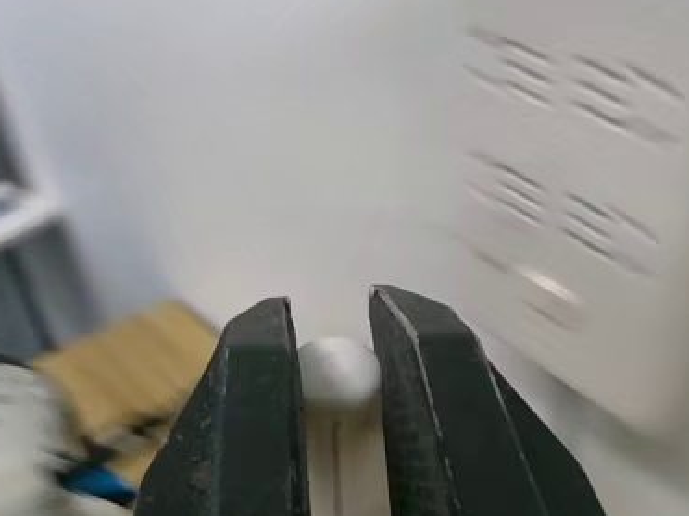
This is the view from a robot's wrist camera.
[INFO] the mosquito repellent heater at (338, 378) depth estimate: 91 millimetres
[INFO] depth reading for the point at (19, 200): 890 millimetres
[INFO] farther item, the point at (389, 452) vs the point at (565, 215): The point at (565, 215)
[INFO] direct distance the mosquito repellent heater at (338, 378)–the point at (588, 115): 131 millimetres
